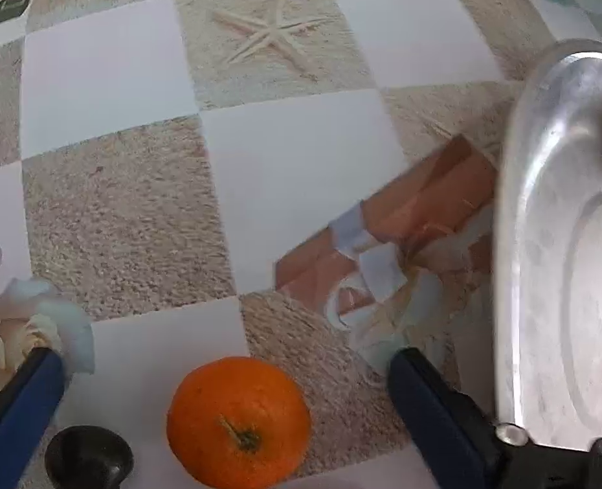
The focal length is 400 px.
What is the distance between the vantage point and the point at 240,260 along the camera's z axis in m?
0.120

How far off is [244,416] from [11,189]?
110 millimetres

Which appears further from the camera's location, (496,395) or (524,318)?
(524,318)

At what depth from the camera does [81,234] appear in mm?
113

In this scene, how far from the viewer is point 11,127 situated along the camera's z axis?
0.378ft

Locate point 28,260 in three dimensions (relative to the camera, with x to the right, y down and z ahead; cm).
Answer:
(-8.9, 0.6, 10.9)

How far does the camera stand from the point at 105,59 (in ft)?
0.411

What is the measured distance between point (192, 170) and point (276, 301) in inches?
1.93

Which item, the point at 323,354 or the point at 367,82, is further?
the point at 367,82

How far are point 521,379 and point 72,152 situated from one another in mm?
179

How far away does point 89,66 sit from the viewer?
124 millimetres

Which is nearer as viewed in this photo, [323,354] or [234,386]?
[234,386]

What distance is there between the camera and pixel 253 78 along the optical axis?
5.18 inches

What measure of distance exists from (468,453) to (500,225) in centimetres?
5.9

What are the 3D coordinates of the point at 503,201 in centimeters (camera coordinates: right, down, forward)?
(5.8, -1.2, 10.1)

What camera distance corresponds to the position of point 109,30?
0.128 m

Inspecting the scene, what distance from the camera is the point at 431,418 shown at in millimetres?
88
